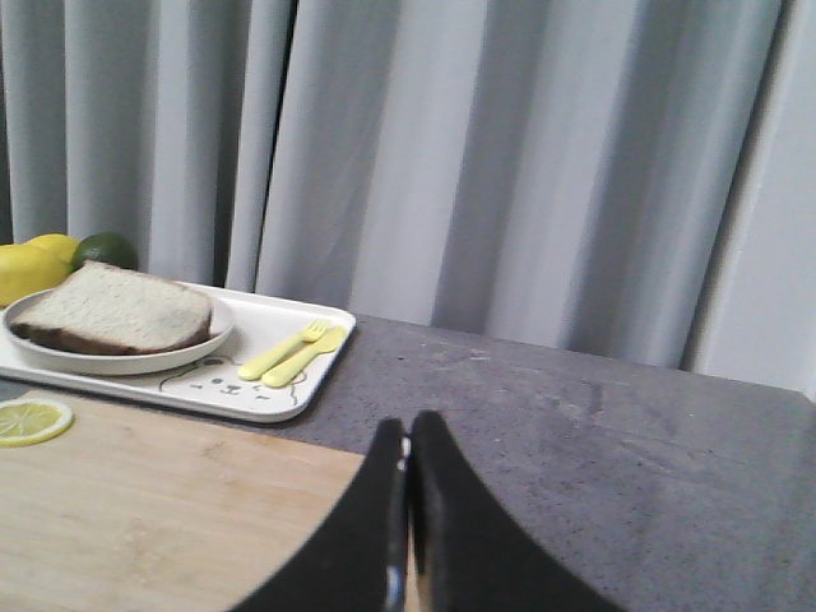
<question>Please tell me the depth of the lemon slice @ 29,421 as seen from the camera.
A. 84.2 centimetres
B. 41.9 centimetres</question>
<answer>B.</answer>
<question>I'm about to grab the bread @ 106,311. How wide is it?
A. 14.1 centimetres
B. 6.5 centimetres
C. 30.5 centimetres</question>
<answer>A.</answer>
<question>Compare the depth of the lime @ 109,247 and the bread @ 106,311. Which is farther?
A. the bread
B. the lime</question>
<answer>B.</answer>
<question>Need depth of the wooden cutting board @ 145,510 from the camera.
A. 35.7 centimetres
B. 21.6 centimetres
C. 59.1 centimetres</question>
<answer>A.</answer>
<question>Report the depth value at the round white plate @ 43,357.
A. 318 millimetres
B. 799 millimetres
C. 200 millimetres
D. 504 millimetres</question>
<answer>D.</answer>
